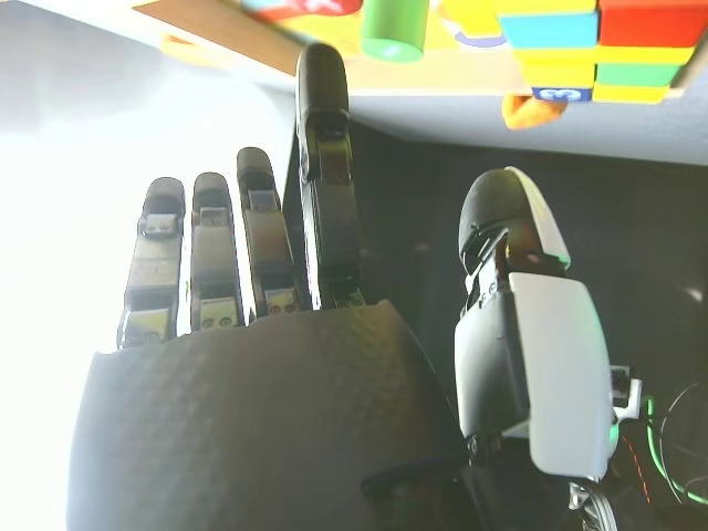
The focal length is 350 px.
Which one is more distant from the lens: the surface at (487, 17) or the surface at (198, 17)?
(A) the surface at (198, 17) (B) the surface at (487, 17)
A
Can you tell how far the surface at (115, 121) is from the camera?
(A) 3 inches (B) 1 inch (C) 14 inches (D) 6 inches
C
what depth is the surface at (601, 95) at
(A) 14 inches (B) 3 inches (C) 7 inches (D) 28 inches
C
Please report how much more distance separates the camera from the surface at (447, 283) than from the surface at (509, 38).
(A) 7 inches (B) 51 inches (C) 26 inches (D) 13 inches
C
